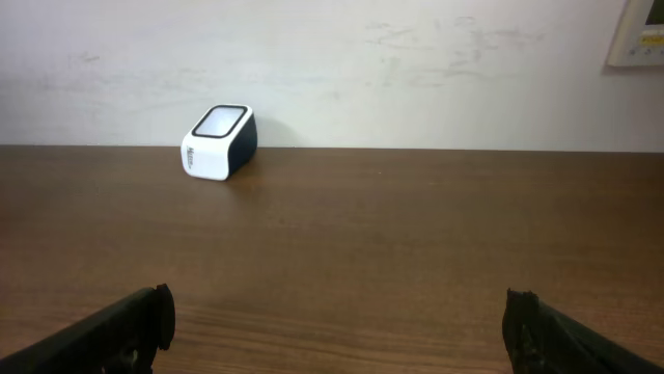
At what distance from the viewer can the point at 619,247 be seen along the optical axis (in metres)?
0.365

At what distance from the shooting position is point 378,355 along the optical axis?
10.44 inches

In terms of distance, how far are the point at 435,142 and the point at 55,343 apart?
2.003 ft

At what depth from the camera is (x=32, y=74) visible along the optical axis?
25.76 inches

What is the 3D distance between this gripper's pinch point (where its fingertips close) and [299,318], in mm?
222

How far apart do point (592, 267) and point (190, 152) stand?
1.788 feet

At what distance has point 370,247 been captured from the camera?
1.249ft

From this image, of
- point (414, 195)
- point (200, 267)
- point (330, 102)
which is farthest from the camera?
point (330, 102)

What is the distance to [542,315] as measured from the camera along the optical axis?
0.258 feet

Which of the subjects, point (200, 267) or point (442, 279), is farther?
point (200, 267)

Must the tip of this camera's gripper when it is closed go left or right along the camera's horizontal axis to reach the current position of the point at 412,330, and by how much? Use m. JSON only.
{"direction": "right", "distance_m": 0.071}

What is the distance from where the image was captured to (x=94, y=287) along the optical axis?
1.133 feet

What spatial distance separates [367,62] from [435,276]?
1.222 ft

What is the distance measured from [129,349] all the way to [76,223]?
1.551ft

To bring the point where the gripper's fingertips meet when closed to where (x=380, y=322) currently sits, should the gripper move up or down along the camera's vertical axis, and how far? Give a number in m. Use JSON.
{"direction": "down", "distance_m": 0.084}

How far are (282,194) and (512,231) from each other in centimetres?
30.4

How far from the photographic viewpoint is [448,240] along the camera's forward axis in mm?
386

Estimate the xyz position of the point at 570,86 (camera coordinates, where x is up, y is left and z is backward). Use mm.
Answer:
(159, -388, -537)

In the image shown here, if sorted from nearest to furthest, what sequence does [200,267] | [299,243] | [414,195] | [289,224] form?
[200,267] → [299,243] → [289,224] → [414,195]

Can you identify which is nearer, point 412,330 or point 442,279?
point 412,330

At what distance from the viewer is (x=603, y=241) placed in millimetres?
374

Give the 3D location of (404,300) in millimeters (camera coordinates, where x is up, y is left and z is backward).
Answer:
(-107, -70, -312)

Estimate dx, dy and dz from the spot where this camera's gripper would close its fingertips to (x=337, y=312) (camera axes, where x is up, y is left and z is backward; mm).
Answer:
(-79, -8, -210)

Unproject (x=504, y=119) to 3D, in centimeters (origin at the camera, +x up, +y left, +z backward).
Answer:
(11.3, -30.2, -57.6)

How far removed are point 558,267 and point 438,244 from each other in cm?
11.9

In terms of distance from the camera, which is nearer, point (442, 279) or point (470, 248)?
point (442, 279)

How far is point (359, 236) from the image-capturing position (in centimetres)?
40.1
